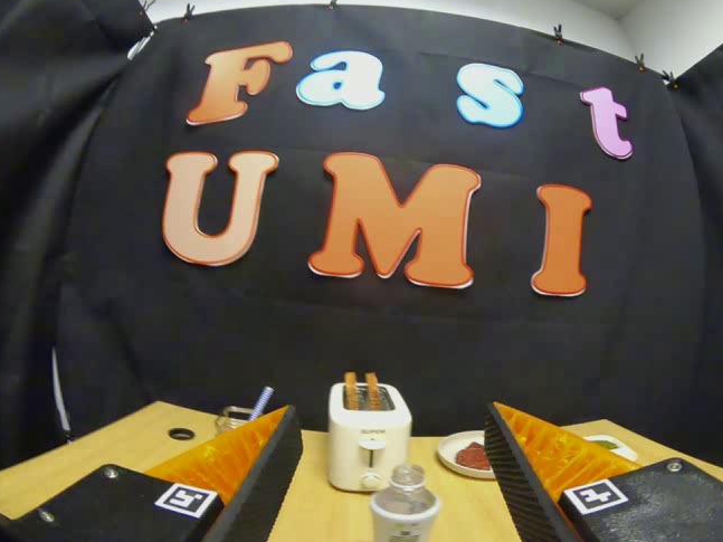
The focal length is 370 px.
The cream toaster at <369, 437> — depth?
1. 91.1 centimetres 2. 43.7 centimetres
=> 2. 43.7 centimetres
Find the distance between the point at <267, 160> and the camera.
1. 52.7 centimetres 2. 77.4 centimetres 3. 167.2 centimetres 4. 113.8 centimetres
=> 2. 77.4 centimetres
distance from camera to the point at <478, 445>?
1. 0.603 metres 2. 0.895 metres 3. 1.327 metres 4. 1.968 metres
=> 1. 0.603 metres
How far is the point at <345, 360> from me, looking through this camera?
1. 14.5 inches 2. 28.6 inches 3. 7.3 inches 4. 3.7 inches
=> 2. 28.6 inches
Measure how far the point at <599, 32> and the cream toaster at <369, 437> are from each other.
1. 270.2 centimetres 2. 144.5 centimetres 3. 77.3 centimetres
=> 1. 270.2 centimetres
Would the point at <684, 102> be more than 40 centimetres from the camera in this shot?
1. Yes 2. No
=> 1. Yes
